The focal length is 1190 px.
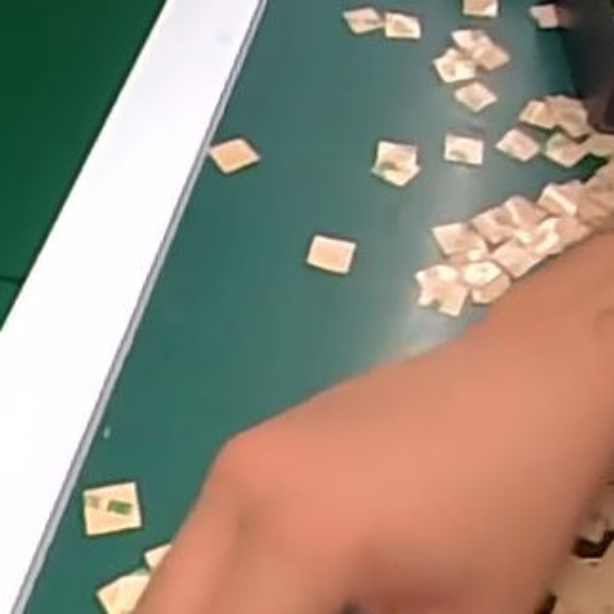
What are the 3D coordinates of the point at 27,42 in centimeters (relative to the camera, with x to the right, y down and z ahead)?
(-19.3, -18.3, 83.1)

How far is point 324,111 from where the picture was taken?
0.487 m

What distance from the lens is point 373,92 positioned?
0.500m

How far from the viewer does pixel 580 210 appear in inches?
17.86

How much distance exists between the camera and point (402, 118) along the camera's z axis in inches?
19.38

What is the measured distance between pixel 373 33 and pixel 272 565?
0.324m

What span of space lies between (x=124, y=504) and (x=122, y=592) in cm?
2.8

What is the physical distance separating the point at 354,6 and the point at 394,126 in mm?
79

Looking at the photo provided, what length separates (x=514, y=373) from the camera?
30.3cm

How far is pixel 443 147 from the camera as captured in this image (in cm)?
48.1

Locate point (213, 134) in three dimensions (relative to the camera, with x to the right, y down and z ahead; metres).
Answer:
(-0.037, -0.069, 0.472)

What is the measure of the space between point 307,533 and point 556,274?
115mm

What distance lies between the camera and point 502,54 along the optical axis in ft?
1.710

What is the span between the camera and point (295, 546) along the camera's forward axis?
259 millimetres

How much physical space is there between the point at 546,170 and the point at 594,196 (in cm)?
2.7

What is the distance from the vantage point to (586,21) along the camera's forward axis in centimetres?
54.1

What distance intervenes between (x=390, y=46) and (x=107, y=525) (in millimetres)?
263

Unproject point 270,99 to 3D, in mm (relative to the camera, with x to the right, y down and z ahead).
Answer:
(-15, -85, 484)
